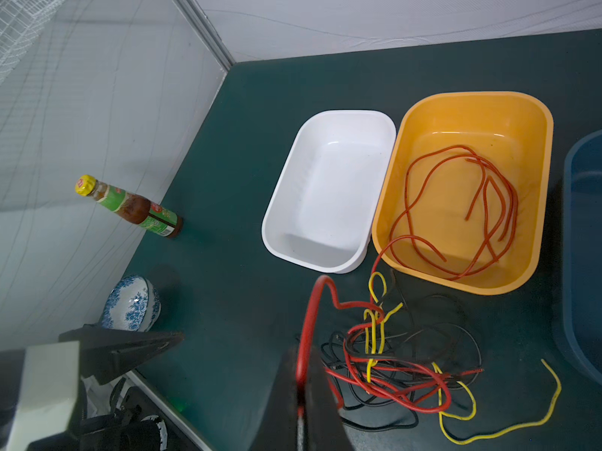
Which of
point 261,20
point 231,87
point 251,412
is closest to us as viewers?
point 251,412

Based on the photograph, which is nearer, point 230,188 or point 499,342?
point 499,342

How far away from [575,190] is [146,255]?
745 millimetres

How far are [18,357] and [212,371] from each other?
338mm

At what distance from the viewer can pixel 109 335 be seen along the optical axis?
21.1 centimetres

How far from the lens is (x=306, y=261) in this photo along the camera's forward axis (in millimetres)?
355

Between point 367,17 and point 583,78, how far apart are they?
0.355 metres

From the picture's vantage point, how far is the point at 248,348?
1.334 feet

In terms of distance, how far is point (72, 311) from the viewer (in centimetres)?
55.2

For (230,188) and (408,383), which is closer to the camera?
(408,383)

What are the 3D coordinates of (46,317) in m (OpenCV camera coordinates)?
(-0.516, 0.174, 0.517)

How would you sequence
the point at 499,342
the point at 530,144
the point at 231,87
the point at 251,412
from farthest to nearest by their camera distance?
the point at 231,87
the point at 251,412
the point at 530,144
the point at 499,342

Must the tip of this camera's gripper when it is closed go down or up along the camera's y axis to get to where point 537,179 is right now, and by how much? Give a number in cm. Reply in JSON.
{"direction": "up", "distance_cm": 9.5}

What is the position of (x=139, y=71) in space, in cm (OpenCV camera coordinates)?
(-36.5, -32.7, 55.9)

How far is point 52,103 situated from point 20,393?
55.3 centimetres

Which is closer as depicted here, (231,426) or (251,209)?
(231,426)

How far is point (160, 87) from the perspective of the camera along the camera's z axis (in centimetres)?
60.4

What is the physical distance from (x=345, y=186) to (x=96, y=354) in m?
0.370

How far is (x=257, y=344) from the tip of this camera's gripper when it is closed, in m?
0.339

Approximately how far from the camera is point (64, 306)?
1.761 ft

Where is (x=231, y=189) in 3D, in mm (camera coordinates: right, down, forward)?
(-150, -73, 548)

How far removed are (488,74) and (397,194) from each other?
24.7 centimetres

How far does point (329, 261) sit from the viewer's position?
15.25 inches

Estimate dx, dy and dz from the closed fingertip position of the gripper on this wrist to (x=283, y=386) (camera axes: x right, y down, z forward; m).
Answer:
(-0.004, -0.004, -0.022)

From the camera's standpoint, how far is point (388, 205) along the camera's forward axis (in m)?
0.350

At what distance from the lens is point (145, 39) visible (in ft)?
1.823

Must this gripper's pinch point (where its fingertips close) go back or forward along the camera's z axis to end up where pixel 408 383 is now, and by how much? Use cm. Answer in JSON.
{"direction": "forward", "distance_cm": 20.8}
